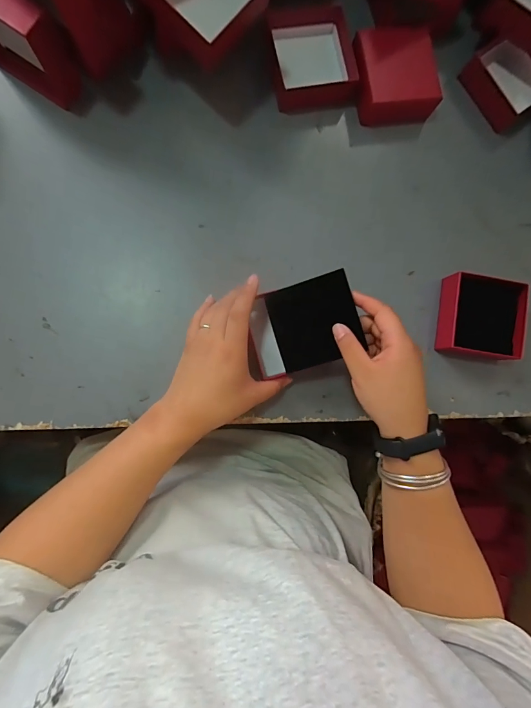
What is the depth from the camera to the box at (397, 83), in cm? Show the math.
Edges: (397, 27), (397, 124)
Real span across the line of sight: about 11.1 cm
Span in pixels = 124 - 27 = 97 px
Focal length: about 360 px
Depth = focal length * real span / span in pixels = 360 * 11.1 / 97 = 41.2 cm
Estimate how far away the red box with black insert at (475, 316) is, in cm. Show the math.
Edges: (437, 316), (527, 316)
Real span across the line of sight: about 10.3 cm
Span in pixels = 527 - 437 = 90 px
Depth = focal length * real span / span in pixels = 360 * 10.3 / 90 = 41.2 cm
